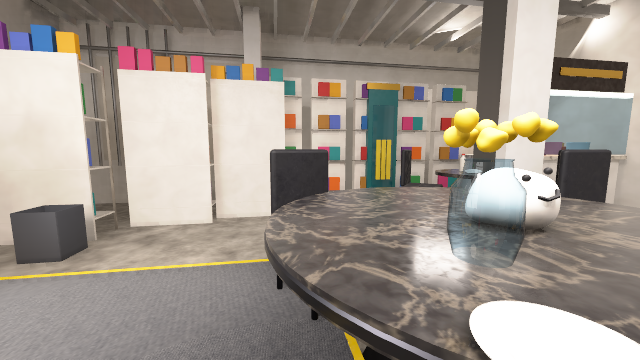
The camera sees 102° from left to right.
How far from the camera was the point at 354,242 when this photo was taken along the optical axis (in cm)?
69.0

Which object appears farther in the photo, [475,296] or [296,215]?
[296,215]

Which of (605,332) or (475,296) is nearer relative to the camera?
(605,332)

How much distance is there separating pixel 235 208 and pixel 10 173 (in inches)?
89.76

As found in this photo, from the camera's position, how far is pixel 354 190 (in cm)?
157.6

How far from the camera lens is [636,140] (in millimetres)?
3669

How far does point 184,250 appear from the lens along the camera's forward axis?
2.55m

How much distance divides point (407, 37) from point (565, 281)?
568.8cm

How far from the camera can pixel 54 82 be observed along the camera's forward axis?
8.547 ft

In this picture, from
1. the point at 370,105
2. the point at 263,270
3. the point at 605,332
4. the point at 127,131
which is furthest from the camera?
the point at 370,105

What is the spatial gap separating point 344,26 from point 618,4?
4.07 meters

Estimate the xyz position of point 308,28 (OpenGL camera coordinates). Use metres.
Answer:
(-0.196, 2.581, -4.414)

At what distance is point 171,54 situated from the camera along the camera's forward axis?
181.02 inches

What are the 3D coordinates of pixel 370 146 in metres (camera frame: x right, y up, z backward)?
(0.826, 0.548, -4.241)

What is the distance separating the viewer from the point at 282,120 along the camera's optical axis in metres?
3.75

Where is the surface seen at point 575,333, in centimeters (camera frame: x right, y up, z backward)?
(33.2, -19.9, -33.6)

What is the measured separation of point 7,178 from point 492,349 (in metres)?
4.10

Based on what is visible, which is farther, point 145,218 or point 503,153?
point 145,218

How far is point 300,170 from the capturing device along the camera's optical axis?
6.067 feet

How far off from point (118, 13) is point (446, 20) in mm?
5341

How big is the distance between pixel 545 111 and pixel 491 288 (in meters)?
3.00

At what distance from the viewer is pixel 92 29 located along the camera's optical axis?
14.633ft

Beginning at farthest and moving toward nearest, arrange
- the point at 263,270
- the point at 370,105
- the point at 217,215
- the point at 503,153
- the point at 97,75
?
the point at 97,75 > the point at 370,105 > the point at 217,215 > the point at 503,153 > the point at 263,270
